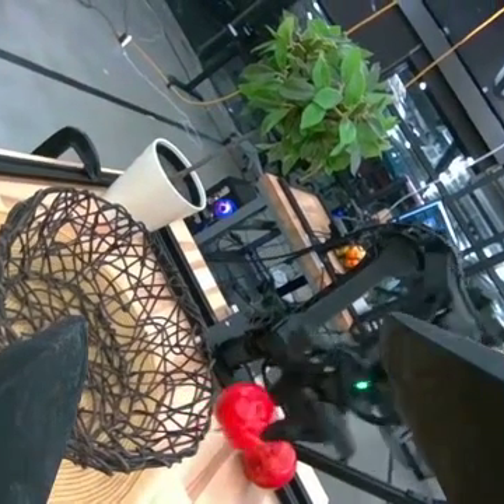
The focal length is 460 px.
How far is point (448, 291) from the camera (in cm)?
52.7
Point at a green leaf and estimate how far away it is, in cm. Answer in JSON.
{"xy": [311, 118], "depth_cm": 54.9}
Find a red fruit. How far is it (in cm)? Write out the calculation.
Position in the image: (270, 459)
Endpoints: (244, 464), (296, 464)
Size in pixels = 296 − 244 = 52 px
True size ≈ 8.0 cm
Depth = focal length × true size / size in pixels = 460 × 8.0 / 52 = 70.8 cm
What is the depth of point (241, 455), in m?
0.73
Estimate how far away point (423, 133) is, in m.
4.39
